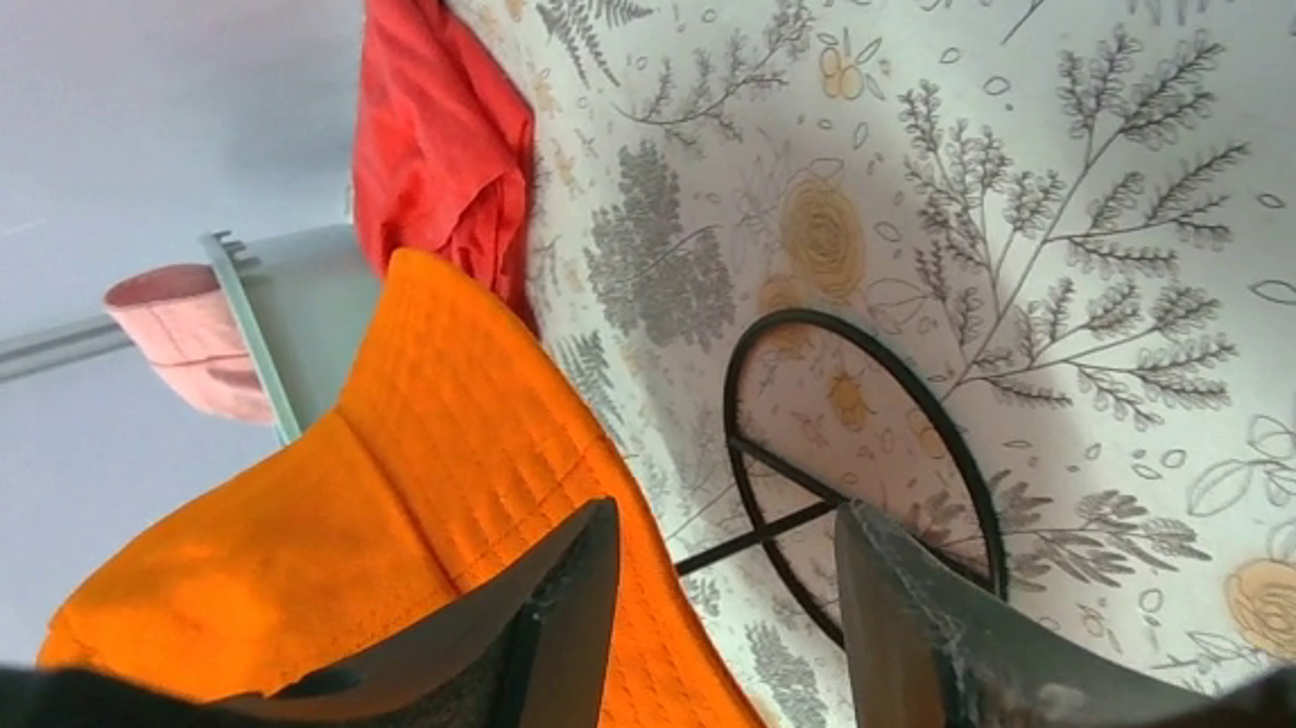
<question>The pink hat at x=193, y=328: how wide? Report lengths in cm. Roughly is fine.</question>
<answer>Roughly 6 centimetres</answer>
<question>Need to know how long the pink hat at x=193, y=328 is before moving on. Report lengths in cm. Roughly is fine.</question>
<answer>Roughly 10 centimetres</answer>
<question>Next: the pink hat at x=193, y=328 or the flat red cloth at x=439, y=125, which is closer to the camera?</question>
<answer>The flat red cloth</answer>
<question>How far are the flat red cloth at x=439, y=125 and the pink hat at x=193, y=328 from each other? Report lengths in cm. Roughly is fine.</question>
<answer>Roughly 23 centimetres</answer>
